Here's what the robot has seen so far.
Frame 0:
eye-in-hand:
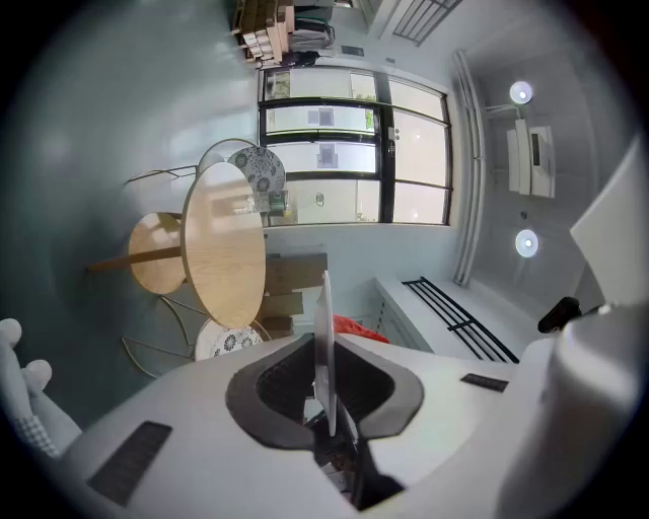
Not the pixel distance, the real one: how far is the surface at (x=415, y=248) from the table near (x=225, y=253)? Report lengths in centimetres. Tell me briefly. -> The distance is about 347 cm.
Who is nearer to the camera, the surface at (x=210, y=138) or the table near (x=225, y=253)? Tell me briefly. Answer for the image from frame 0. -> the table near (x=225, y=253)
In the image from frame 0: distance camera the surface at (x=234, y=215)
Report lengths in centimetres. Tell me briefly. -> Roughly 47 cm.
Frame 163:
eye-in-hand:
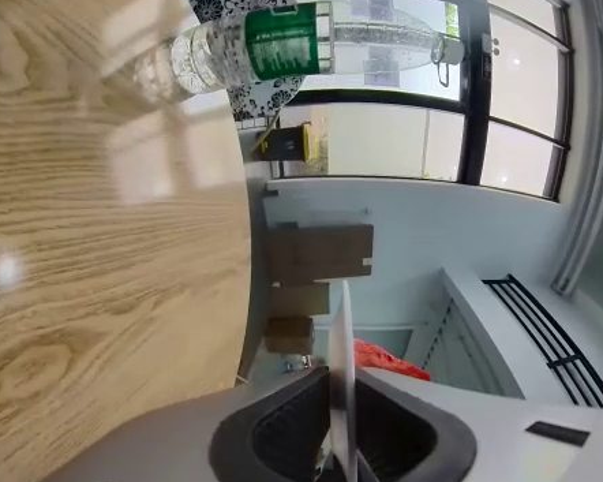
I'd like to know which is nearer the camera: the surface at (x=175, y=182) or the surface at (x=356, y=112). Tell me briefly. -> The nearer one is the surface at (x=175, y=182).
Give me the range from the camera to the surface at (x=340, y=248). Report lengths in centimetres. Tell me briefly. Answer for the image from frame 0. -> Close to 288 cm.
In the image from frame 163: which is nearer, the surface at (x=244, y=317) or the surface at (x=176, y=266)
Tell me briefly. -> I'd say the surface at (x=176, y=266).
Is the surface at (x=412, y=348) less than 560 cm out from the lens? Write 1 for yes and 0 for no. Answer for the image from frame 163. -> 1
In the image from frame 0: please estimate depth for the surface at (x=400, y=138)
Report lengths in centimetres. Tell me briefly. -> The camera is 247 cm from the surface at (x=400, y=138).
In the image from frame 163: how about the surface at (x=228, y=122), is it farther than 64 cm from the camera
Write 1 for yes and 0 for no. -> 0
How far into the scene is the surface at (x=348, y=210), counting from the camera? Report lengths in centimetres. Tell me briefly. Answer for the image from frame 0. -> 296 cm or so.
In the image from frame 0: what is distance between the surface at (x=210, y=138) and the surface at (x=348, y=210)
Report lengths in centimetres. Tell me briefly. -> Best guess: 317 cm.
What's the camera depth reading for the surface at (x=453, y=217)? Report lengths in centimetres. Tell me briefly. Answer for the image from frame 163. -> I'd estimate 208 cm.
